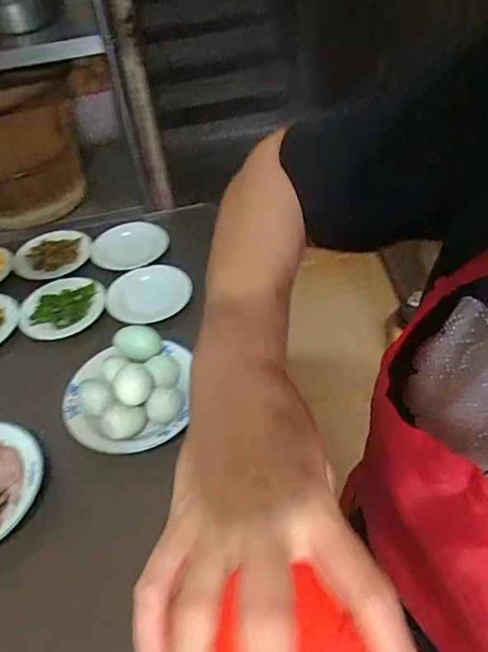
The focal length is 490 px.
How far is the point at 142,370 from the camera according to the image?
0.556 metres

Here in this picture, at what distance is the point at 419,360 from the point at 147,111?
1588 millimetres

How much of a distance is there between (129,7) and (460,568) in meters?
1.447

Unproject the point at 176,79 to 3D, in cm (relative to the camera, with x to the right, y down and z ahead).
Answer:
(-28.9, -105.9, 210.8)

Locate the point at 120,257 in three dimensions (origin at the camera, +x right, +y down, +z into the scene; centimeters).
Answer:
(-19.5, -10.9, 77.6)

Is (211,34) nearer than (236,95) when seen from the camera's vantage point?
Yes

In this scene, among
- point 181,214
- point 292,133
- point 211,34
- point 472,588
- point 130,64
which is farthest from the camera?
point 211,34

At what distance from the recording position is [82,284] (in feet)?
2.444

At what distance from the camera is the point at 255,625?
16.0cm

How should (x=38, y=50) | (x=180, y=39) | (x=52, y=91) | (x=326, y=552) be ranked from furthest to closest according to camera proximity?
(x=180, y=39) → (x=52, y=91) → (x=38, y=50) → (x=326, y=552)

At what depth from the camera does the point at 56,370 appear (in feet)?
2.308

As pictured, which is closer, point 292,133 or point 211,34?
point 292,133

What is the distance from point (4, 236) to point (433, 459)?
131.8 centimetres

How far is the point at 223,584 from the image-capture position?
17.8 cm

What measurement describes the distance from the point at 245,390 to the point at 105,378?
374 millimetres

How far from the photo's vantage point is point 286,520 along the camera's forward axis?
0.195 m

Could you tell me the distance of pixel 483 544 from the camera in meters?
0.217

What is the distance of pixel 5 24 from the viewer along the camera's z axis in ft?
3.643

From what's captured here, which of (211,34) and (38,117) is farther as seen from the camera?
(211,34)

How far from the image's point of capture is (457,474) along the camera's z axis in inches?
8.66

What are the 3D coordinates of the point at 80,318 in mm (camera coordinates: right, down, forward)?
(-236, -10, 707)

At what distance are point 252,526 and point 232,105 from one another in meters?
2.702

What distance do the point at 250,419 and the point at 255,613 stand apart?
0.087 metres
